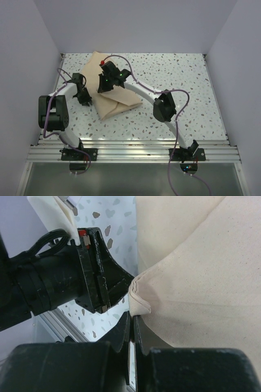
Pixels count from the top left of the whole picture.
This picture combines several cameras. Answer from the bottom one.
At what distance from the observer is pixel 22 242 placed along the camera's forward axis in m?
0.40

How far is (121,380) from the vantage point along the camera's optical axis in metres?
0.06

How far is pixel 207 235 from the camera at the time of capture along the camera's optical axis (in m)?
0.18

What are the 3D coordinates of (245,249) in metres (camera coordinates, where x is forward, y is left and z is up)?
(0.161, -0.113, 0.047)

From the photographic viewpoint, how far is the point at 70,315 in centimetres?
43.9

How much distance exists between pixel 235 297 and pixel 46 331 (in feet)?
1.84

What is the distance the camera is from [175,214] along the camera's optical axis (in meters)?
0.19

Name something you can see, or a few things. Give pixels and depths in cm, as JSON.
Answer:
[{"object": "wrap", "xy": [140, 303], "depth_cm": 13.9}]

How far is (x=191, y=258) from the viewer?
0.19 m

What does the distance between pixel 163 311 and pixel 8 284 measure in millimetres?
158

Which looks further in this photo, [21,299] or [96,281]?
[96,281]

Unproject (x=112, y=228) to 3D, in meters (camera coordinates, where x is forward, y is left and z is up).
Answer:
(0.283, 0.038, 0.121)

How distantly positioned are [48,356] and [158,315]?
17.2cm

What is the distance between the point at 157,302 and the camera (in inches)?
7.77

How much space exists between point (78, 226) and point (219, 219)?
0.27m

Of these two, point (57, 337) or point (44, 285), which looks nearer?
point (44, 285)

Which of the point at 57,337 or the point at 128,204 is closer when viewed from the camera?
the point at 128,204

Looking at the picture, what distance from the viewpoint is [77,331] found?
0.45 m
